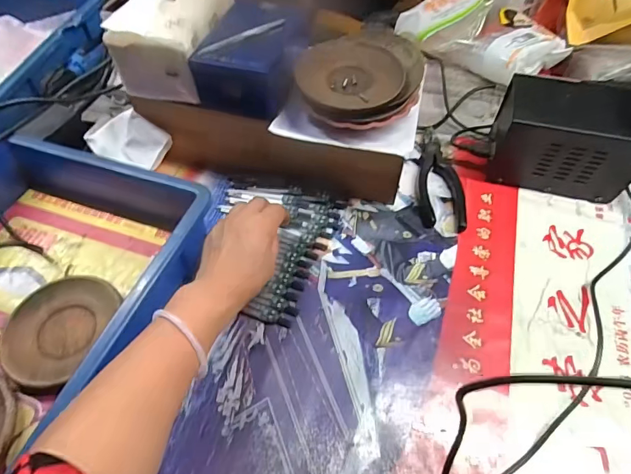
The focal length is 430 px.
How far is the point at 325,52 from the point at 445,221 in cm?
24.1

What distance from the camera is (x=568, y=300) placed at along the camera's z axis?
451 mm

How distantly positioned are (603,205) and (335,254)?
1.100 feet

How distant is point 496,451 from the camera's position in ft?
1.219

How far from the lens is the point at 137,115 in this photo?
0.531m

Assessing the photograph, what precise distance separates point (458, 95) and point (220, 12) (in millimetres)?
363

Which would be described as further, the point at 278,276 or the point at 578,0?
the point at 578,0

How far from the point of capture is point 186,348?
32.8 centimetres

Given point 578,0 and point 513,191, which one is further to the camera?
point 578,0

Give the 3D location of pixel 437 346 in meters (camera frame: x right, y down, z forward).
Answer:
(0.123, 0.110, 0.430)

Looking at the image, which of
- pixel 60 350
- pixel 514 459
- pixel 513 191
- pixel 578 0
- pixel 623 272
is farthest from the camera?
pixel 578 0

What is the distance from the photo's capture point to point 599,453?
1.213 ft

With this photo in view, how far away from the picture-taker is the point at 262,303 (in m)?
0.446

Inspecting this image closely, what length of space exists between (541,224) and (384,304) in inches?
8.77

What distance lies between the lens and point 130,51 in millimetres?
453

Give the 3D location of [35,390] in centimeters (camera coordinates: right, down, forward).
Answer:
(-25.9, 14.2, 39.4)

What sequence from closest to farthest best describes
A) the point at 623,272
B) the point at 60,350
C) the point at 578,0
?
the point at 60,350
the point at 623,272
the point at 578,0

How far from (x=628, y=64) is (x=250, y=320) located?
25.56 inches

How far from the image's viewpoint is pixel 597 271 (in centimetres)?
47.0

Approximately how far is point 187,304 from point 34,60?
0.473 m

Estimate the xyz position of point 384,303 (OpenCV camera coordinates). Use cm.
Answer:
(7.3, 7.1, 45.6)

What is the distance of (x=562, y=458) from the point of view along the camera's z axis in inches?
14.42

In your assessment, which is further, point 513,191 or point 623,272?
point 513,191
